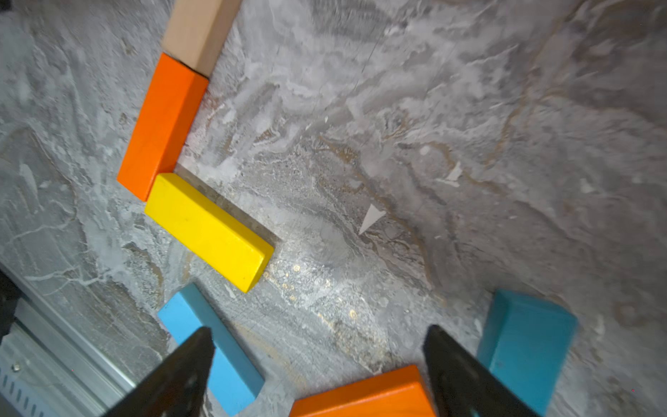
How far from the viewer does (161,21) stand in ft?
0.512

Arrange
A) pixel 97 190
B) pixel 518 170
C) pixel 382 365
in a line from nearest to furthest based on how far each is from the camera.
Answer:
1. pixel 518 170
2. pixel 382 365
3. pixel 97 190

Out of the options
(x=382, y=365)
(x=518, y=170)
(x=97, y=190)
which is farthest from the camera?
(x=97, y=190)

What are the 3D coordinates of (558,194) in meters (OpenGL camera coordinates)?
(0.113, 0.007, -0.127)

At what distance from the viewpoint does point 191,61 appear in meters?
0.140

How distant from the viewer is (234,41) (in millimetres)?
148

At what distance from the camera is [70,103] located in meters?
0.178

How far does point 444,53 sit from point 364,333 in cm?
15.8

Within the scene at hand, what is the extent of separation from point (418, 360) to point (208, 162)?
0.180m

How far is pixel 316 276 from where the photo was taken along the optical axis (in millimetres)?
156

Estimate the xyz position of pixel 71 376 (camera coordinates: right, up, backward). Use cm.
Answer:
(-24.5, -14.7, -21.2)

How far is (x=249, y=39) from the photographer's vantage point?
0.146 m

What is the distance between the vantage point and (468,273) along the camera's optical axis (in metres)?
0.139

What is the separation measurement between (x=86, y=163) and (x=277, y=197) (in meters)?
0.167

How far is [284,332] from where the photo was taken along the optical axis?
165mm

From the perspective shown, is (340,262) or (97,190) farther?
(97,190)

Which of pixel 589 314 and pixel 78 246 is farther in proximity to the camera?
pixel 78 246

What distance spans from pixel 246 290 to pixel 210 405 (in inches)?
4.35

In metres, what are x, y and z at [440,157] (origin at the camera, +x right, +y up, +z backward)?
(0.059, 0.026, -0.135)

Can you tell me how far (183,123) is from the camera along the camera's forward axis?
0.499 feet

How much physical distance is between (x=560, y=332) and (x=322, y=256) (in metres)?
0.123

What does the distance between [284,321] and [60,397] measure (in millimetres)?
251

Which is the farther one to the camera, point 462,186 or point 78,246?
point 78,246
